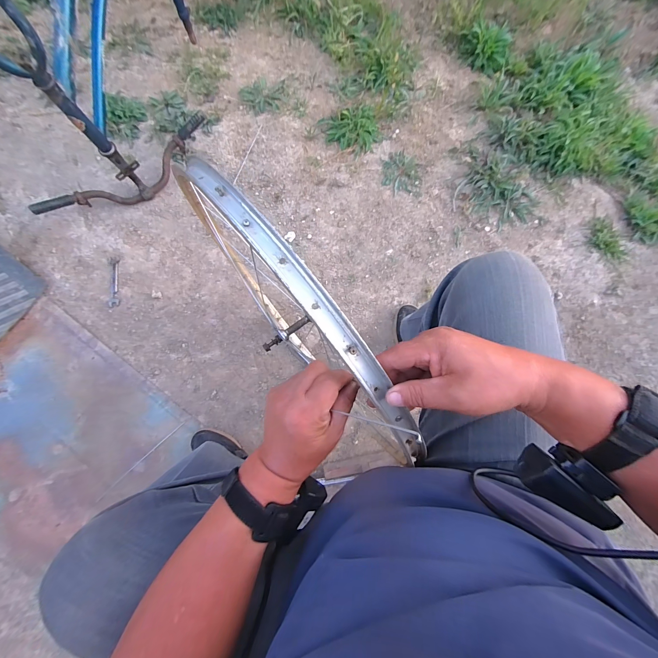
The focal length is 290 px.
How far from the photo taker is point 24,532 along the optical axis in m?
0.69

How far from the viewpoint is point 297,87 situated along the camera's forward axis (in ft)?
3.20

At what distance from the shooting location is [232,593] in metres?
0.25

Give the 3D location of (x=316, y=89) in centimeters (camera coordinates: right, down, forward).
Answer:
(-4.3, -82.6, 98.6)

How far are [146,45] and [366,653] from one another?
1.52 meters

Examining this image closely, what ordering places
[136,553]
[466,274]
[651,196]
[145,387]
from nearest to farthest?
[136,553] → [466,274] → [145,387] → [651,196]

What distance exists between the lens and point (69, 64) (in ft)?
1.86

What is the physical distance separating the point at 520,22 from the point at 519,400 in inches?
60.70

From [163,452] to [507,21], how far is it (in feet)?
5.95

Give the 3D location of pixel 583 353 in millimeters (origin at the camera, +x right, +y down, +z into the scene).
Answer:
(735, 70, 828)

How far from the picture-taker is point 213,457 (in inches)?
24.00

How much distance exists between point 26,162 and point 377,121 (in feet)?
3.47

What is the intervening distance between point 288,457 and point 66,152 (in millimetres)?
1142

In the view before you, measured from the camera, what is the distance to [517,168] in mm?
944

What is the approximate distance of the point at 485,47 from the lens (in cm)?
100.4

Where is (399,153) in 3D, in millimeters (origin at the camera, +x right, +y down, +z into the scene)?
(231, -577, 940)

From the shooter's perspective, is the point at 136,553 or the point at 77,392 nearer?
the point at 136,553

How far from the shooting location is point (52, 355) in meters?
0.77

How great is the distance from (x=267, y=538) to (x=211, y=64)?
1329mm

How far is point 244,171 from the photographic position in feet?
2.94

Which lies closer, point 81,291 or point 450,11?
point 81,291

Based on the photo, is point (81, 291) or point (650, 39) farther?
point (650, 39)

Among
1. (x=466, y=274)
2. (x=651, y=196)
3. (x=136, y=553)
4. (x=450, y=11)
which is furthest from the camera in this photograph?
(x=450, y=11)
